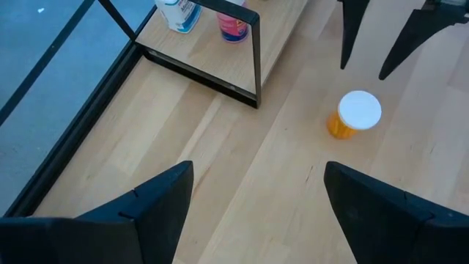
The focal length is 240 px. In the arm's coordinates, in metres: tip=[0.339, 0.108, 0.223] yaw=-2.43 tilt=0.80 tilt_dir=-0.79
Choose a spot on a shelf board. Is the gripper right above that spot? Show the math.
Shelf board: at (199, 48)
Where the gripper would land: (258, 221)
Gap right in the image: about -0.071 m
Gap up in the image: about 0.219 m
Image right, in the arm's axes = (cos(yaw), sin(yaw)) = (cos(-2.43), sin(-2.43)) = (-0.757, -0.653)
Image up, in the arm's axes = (-sin(yaw), cos(yaw)) = (0.653, -0.757)
Move = gap right * image right + gap up * image up = -0.071 * (-0.757, -0.653) + 0.219 * (0.653, -0.757) = (0.197, -0.119) m
New position = tip + move = (0.339, 0.108) + (0.197, -0.119) = (0.536, -0.011) m
Length of the move = sqrt(0.197^2 + (-0.119)^2) = 0.230 m
Lined up (within 0.02 m)? 0.230 >= 0.02, so no
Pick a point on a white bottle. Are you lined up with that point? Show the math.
White bottle: at (185, 20)
Where the gripper would land: (258, 221)
Gap right in the image: about -0.087 m
Gap up in the image: about 0.242 m
Image right, in the arm's axes = (cos(yaw), sin(yaw)) = (cos(-2.43), sin(-2.43)) = (-0.757, -0.653)
Image up, in the arm's axes = (-sin(yaw), cos(yaw)) = (0.653, -0.757)
Move = gap right * image right + gap up * image up = -0.087 * (-0.757, -0.653) + 0.242 * (0.653, -0.757) = (0.224, -0.126) m
New position = tip + move = (0.339, 0.108) + (0.224, -0.126) = (0.563, -0.018) m
Length of the move = sqrt(0.224^2 + (-0.126)^2) = 0.257 m
Lined up (within 0.02 m)? 0.257 >= 0.02, so no
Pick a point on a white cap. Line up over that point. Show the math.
White cap: at (359, 105)
Where the gripper would land: (258, 221)
Gap right in the image: about 0.119 m
Gap up in the image: about 0.113 m
Image right, in the arm's axes = (cos(yaw), sin(yaw)) = (cos(-2.43), sin(-2.43)) = (-0.757, -0.653)
Image up, in the arm's axes = (-sin(yaw), cos(yaw)) = (0.653, -0.757)
Move = gap right * image right + gap up * image up = 0.119 * (-0.757, -0.653) + 0.113 * (0.653, -0.757) = (-0.016, -0.163) m
New position = tip + move = (0.339, 0.108) + (-0.016, -0.163) = (0.323, -0.055) m
Length of the move = sqrt((-0.016)^2 + (-0.163)^2) = 0.164 m
Lined up before moving (within 0.02 m)? 0.164 >= 0.02, so no
